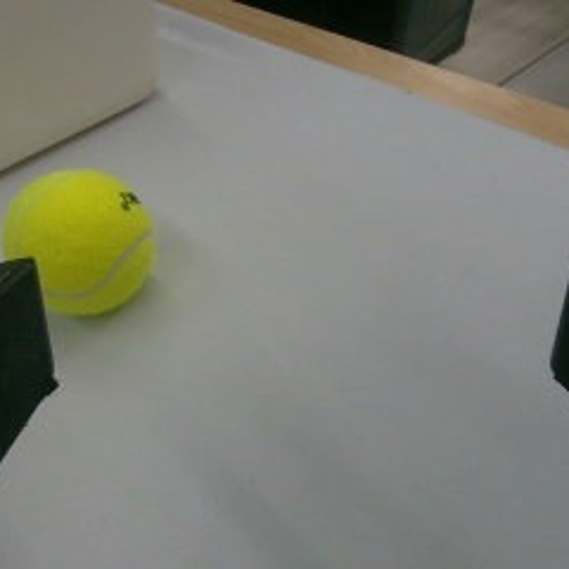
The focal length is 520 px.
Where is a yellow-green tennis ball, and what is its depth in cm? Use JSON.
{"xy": [79, 219], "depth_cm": 21.0}
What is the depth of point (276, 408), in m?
0.21
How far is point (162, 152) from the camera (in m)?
0.35
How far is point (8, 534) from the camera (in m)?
0.18
